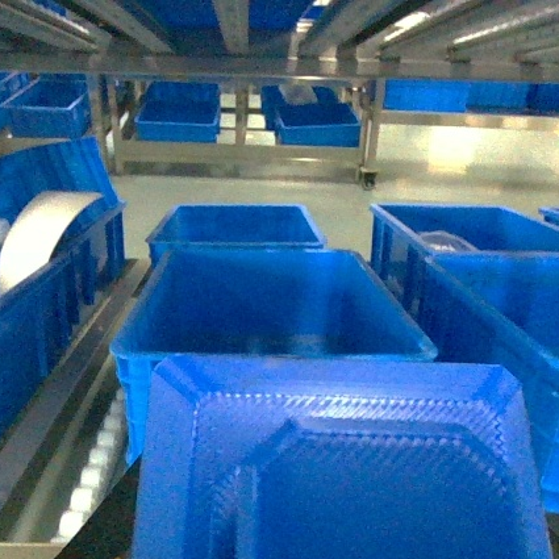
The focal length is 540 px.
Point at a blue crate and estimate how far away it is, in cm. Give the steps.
Location: (409, 437)
Endpoints: (138, 493), (538, 493)
Apparent size = 538 - 138 = 400 px
Real size ≈ 4.9 cm
Depth = focal length · real size / apparent size = 540 · 4.9 / 400 = 6.6 cm
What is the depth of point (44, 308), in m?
0.769
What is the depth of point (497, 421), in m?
0.067
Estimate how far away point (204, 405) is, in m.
0.068
